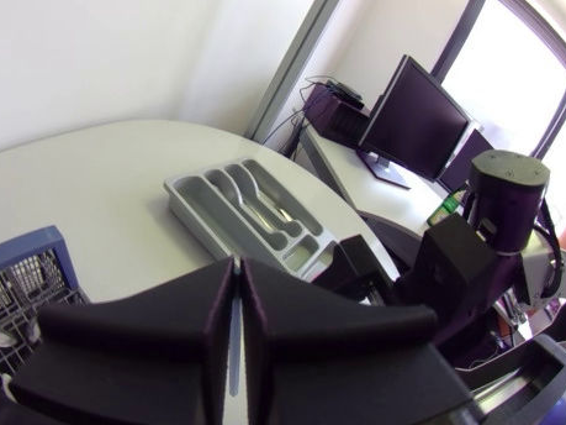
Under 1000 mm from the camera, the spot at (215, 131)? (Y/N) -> Y
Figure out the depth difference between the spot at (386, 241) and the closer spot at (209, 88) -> 1058 mm
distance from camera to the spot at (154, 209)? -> 492 mm
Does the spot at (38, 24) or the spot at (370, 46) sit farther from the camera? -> the spot at (370, 46)
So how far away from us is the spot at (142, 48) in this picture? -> 539 mm
